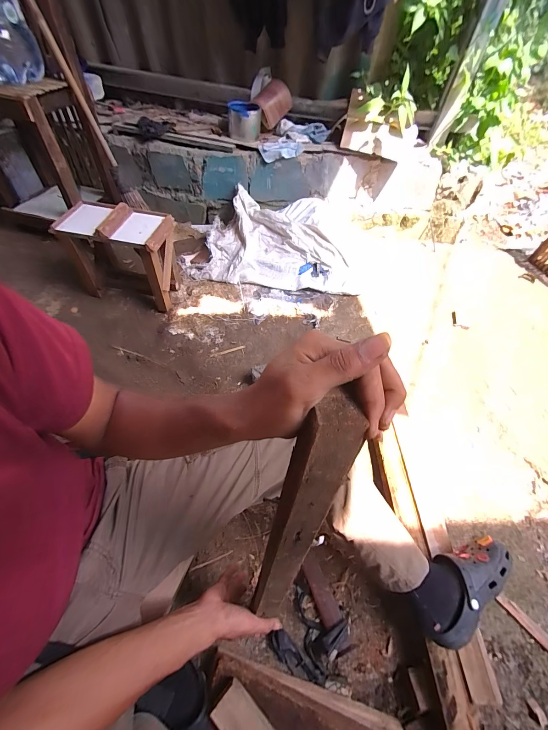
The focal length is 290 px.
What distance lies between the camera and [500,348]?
122.6 cm

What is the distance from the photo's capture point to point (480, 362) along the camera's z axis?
3.856 ft

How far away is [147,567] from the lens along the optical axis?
0.420 m

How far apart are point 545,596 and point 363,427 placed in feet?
3.253

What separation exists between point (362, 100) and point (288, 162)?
1.437 ft

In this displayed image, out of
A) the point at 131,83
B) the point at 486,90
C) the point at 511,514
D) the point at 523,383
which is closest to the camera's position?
the point at 511,514

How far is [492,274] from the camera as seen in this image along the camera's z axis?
151.1 cm

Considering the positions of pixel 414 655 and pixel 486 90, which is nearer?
pixel 414 655

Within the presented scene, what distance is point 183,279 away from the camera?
131.9 centimetres

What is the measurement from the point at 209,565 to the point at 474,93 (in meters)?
2.031

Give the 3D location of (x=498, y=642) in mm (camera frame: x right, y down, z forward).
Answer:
(521, 644, 678)

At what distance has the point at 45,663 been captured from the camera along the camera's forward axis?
33.1cm

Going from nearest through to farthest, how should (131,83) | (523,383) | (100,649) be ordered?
(100,649)
(523,383)
(131,83)

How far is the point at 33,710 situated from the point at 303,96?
207.8cm

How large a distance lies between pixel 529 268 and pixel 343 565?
1.785 metres

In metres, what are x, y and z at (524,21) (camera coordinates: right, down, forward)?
(0.958, -1.314, 1.117)

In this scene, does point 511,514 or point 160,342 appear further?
point 160,342

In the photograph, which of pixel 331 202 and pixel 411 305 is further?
pixel 331 202

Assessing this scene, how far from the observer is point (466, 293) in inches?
55.67

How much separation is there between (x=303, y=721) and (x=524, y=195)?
268.9 centimetres

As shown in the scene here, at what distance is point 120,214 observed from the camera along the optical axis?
1.012 metres

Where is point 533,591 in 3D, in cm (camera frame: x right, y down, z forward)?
(65.2, 57.0, 73.4)

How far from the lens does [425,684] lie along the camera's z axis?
59.9 centimetres
